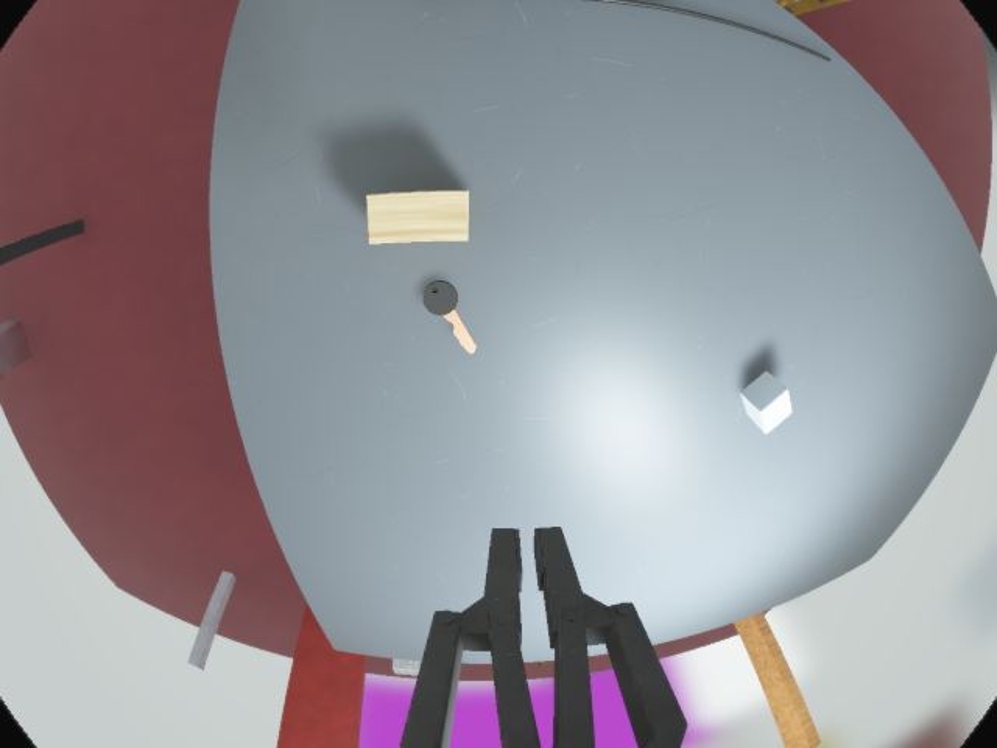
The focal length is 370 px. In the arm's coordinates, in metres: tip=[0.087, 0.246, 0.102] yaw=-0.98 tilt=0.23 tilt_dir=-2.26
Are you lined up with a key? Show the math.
Key: pixel (446, 307)
Where the gripper would land: (498, 362)
Offset right in the image ≈ -0.033 m
Offset up in the image ≈ 0.043 m
Image right, in the arm's axes = (cos(yaw), sin(yaw)) = (cos(-0.98), sin(-0.98)) = (0.557, -0.830)
Image up, in the arm's axes = (-sin(yaw), cos(yaw)) = (0.830, 0.557)
Move = offset right × image right + offset up × image up = -0.033 × (0.557, -0.830) + 0.043 × (0.830, 0.557) = (0.017, 0.051) m
Goal = tip + move = (0.087, 0.246) + (0.017, 0.051) = (0.104, 0.297) m
Distance to move = √(0.017² + 0.051²) = 0.054 m
Lined up (within 0.02 m)? 0.054 ≥ 0.02, so no
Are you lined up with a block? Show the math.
Block: pixel (418, 215)
Where the gripper would land: (498, 362)
Offset right in the image ≈ -0.042 m
Offset up in the image ≈ 0.103 m
Image right, in the arm's axes = (cos(yaw), sin(yaw)) = (cos(-0.98), sin(-0.98)) = (0.557, -0.830)
Image up, in the arm's axes = (-sin(yaw), cos(yaw)) = (0.830, 0.557)
Move = offset right × image right + offset up × image up = -0.042 × (0.557, -0.830) + 0.103 × (0.830, 0.557) = (0.062, 0.092) m
Goal = tip + move = (0.087, 0.246) + (0.062, 0.092) = (0.149, 0.338) m
Distance to move = √(0.062² + 0.092²) = 0.111 m
Lined up (within 0.02 m)? 0.111 ≥ 0.02, so no
